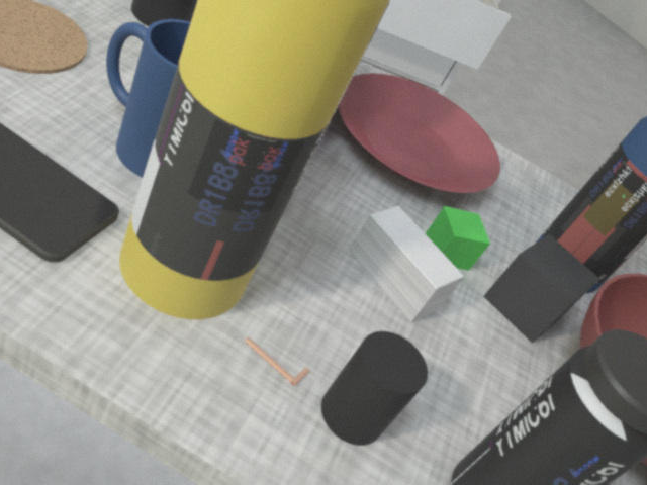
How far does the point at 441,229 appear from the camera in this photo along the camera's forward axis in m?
0.613

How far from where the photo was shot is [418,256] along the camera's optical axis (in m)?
0.545

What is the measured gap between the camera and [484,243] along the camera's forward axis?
1.978ft

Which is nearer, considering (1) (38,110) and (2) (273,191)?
(2) (273,191)

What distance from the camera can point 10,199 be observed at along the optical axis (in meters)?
0.472

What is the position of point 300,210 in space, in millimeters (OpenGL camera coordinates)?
(-18, 26, -594)

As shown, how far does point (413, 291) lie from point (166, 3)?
0.356m

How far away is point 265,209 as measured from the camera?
41.8 centimetres

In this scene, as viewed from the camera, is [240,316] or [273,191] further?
[240,316]

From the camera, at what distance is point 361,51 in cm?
36.5

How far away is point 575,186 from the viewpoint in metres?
2.272

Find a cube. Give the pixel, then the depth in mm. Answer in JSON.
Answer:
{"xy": [540, 287], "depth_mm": 573}

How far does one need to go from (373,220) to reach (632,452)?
0.250 metres

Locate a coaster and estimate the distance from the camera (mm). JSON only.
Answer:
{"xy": [21, 35], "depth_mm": 600}

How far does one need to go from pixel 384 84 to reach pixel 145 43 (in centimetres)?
32.0

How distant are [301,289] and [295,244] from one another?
0.045 m

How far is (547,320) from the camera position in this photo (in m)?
0.578

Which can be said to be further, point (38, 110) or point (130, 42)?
point (130, 42)

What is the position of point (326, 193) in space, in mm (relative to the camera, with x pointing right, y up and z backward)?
(2, 41, -622)
